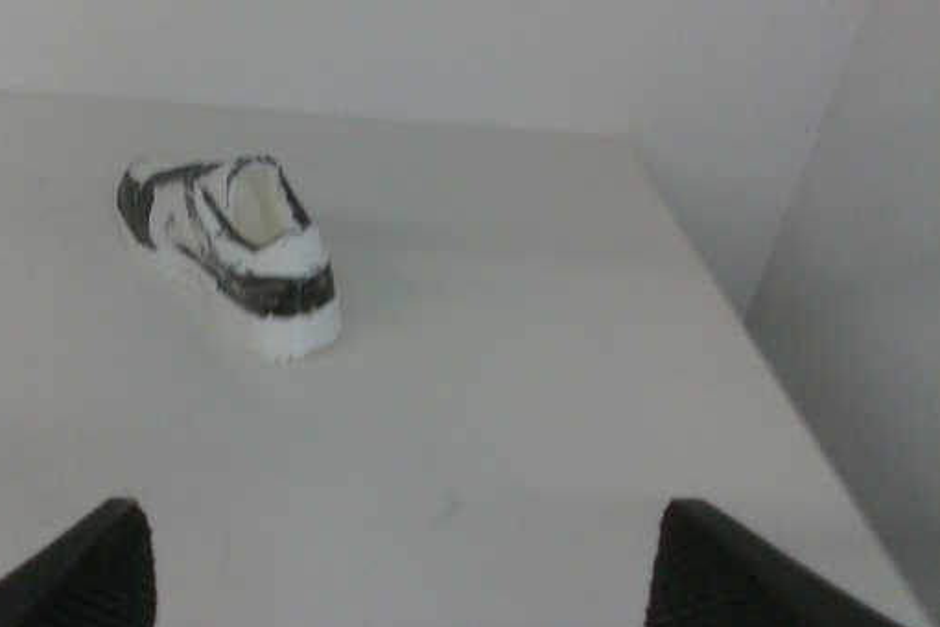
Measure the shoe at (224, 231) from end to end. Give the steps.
Real span ~ 10.6 cm
Opposite edges: (185, 162), (298, 359)
Span in the image = sqrt((298 - 185)**2 + (359 - 162)**2) = 227 px
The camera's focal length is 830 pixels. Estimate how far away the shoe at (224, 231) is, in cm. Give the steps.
Depth = focal length * real span / span in the image = 830 * 10.6 / 227 = 38.8 cm
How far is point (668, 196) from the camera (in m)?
0.670
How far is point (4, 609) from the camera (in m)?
0.084
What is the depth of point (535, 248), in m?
0.488
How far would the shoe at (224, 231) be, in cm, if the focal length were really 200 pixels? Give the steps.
Depth = focal length * real span / span in the image = 200 * 10.6 / 227 = 9.3 cm
